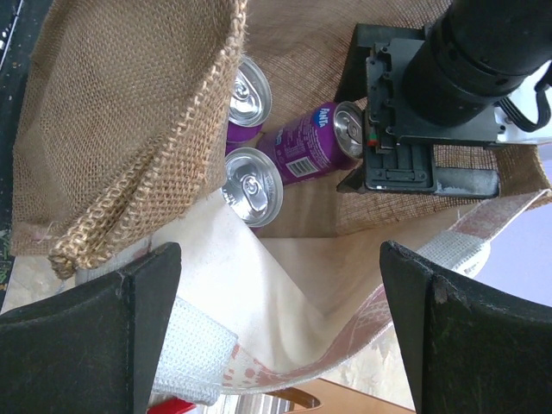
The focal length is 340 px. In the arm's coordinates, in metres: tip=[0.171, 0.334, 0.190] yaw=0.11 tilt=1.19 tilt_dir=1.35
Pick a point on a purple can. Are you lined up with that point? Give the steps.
Purple can: pixel (319, 144)
Where the gripper would land, going straight down: (236, 251)
Gap right in the picture ≈ 0.103 m
Gap up in the picture ≈ 0.095 m
Picture right, in the arm's axes = (cos(yaw), sin(yaw)) = (cos(0.11), sin(0.11)) = (0.994, 0.110)
Picture up, in the arm's axes = (-sin(yaw), cos(yaw)) = (-0.110, 0.994)
Move = gap right × picture right + gap up × picture up = 0.103 × (0.994, 0.110) + 0.095 × (-0.110, 0.994) = (0.092, 0.106) m
Target = tip + move = (0.171, 0.334) + (0.092, 0.106) = (0.263, 0.440) m
Distance to move = √(0.092² + 0.106²) = 0.140 m
Lined up (within 0.02 m)? 0.140 ≥ 0.02, so no
